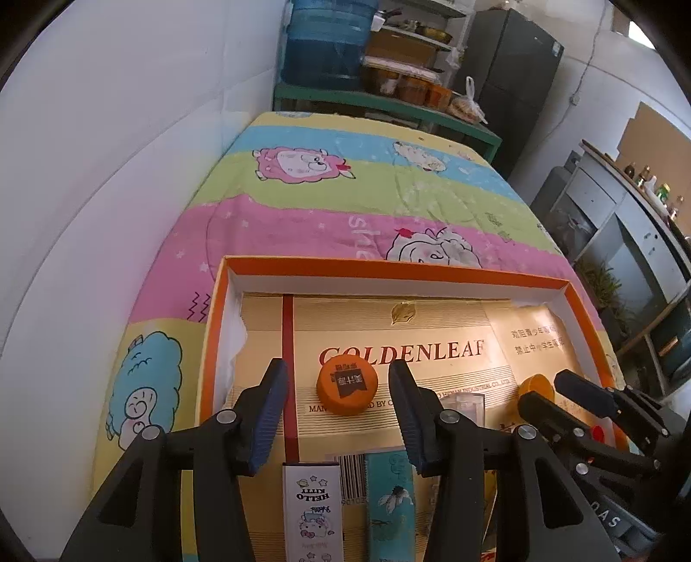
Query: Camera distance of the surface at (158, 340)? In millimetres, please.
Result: Roughly 131 mm.
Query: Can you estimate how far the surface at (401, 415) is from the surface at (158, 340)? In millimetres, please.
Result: The distance is about 139 mm.
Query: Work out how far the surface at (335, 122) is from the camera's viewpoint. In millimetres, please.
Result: Depth: 429 mm.
